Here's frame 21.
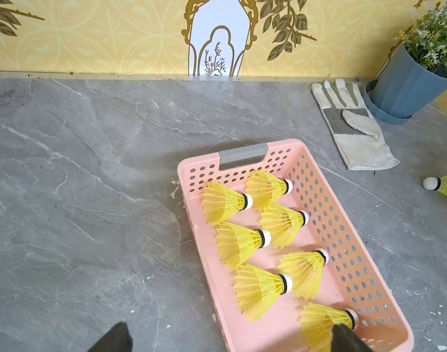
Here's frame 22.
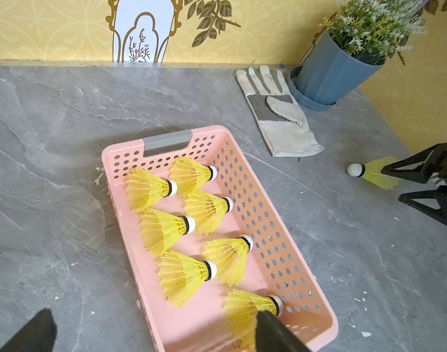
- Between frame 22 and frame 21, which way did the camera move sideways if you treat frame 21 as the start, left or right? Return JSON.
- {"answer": "right"}
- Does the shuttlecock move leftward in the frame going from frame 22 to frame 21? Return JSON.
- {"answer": "no"}
